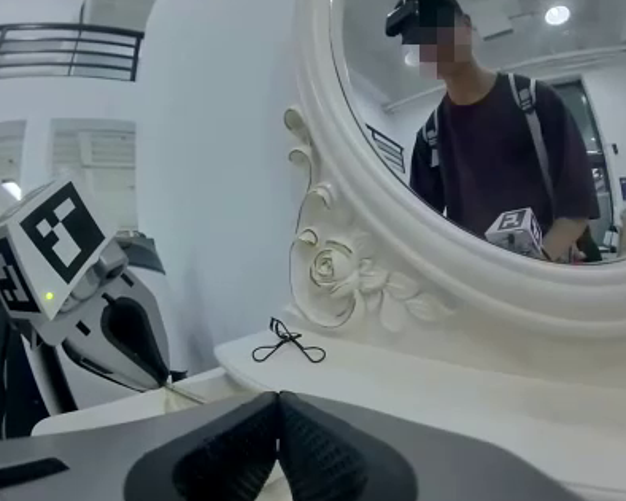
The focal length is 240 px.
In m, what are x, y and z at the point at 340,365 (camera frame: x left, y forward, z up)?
(-0.032, 0.238, -0.120)

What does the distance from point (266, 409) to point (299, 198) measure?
299mm

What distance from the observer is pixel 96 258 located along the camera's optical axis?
0.132 metres

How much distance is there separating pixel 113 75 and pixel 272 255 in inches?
112.32

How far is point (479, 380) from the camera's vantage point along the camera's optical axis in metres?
0.181

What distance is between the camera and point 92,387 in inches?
13.11

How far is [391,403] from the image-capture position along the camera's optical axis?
166mm

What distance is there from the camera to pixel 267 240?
1.511 feet

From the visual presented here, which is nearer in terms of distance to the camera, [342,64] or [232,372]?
[232,372]

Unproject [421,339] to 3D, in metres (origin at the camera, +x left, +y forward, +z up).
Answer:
(-0.115, 0.233, -0.090)

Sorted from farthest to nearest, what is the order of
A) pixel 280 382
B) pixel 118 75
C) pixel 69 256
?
pixel 118 75 → pixel 280 382 → pixel 69 256

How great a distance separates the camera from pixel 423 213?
0.220 metres

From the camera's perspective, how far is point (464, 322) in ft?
0.672

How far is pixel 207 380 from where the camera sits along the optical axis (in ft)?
0.849

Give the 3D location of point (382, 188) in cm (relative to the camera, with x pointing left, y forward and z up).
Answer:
(-7.0, 24.2, 6.3)

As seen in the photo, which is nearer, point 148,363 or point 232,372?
point 148,363

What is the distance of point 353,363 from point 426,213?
166mm

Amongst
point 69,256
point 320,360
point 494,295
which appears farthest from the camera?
point 320,360

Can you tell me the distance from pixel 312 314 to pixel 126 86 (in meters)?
2.708

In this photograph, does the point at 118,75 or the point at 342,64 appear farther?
the point at 118,75

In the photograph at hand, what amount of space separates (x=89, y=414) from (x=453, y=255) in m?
0.515

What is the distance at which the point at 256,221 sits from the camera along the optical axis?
480 millimetres

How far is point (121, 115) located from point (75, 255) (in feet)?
8.109
